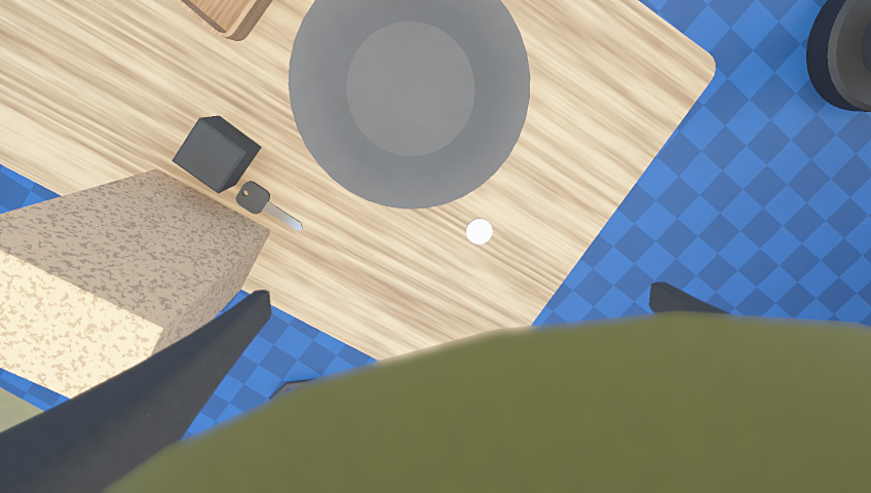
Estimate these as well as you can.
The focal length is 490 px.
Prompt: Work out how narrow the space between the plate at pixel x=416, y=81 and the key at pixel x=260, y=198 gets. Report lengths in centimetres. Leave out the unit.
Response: 4.8

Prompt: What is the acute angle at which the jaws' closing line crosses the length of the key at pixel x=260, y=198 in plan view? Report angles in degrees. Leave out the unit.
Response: 37

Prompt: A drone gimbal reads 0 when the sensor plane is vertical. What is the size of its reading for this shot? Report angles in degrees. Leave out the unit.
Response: 72

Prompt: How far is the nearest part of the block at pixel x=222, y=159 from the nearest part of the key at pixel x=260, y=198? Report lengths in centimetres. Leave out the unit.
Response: 0.4

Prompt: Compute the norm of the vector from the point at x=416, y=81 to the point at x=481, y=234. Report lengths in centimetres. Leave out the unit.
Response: 11.4

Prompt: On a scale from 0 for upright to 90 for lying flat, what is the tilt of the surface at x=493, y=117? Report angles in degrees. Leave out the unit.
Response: 60

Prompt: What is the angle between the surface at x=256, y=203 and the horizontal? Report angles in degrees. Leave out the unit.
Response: 0

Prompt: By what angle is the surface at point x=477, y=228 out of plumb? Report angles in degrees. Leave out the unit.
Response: 90

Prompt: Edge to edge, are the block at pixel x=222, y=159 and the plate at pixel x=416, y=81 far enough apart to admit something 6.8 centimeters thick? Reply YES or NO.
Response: NO

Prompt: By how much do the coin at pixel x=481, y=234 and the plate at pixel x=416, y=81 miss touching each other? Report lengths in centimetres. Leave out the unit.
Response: 3.0

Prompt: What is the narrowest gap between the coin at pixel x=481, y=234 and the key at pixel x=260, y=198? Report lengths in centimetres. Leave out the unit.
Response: 11.7

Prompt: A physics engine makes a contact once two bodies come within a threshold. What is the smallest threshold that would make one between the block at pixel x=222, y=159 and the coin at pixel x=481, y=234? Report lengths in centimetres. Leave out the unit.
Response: 15.2

